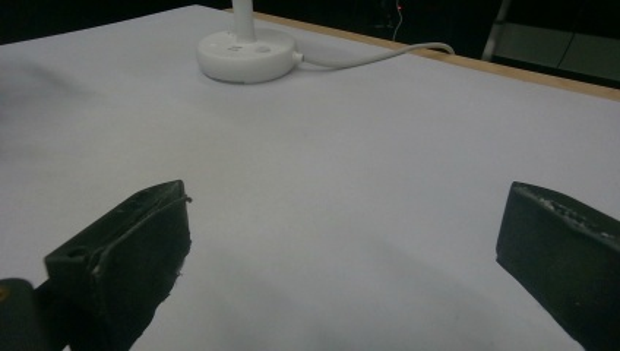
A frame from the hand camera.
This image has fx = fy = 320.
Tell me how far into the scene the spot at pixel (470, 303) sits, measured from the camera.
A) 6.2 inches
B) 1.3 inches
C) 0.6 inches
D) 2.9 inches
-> A) 6.2 inches
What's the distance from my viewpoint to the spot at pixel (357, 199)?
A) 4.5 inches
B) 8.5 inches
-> B) 8.5 inches
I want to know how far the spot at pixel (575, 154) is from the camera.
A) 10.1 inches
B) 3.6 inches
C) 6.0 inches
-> A) 10.1 inches
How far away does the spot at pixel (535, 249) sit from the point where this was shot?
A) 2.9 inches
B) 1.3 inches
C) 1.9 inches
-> A) 2.9 inches
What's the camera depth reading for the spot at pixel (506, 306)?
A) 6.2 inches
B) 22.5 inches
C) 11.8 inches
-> A) 6.2 inches
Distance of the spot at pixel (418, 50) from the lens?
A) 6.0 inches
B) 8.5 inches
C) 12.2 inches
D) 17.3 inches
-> D) 17.3 inches
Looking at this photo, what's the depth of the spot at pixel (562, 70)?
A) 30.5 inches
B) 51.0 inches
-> B) 51.0 inches
